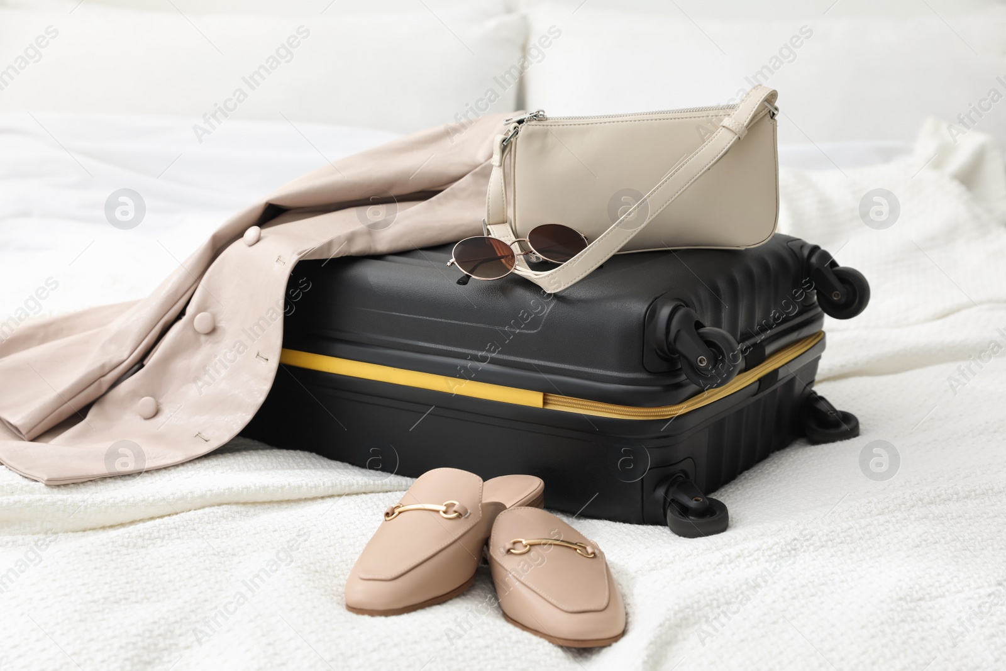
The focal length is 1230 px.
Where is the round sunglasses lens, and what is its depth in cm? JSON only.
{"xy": [484, 258], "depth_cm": 107.6}
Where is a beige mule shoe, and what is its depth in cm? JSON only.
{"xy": [432, 540], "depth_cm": 95.2}
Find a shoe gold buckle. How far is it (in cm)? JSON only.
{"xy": [442, 509], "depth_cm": 97.2}
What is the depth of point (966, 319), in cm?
146.2
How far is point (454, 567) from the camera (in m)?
0.954
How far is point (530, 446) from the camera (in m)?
1.099
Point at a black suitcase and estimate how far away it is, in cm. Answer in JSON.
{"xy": [566, 370], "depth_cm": 105.6}
